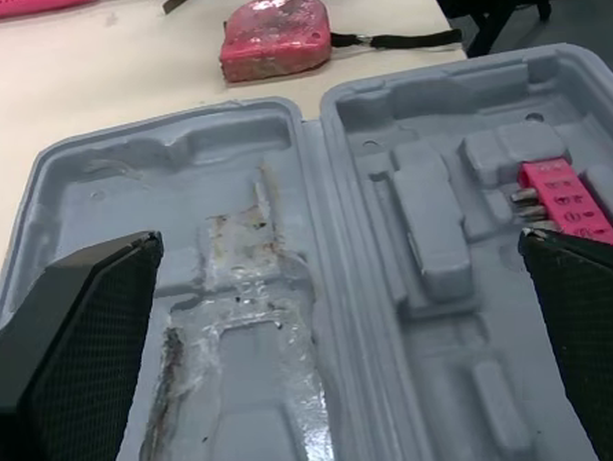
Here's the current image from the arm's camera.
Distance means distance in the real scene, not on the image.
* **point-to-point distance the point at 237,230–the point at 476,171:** 3.6 in
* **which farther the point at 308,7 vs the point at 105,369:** the point at 308,7
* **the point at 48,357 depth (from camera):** 2.4 in
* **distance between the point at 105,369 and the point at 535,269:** 2.9 in
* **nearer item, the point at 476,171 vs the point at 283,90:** the point at 476,171
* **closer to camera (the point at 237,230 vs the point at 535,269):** the point at 535,269
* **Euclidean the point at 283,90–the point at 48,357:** 8.9 in
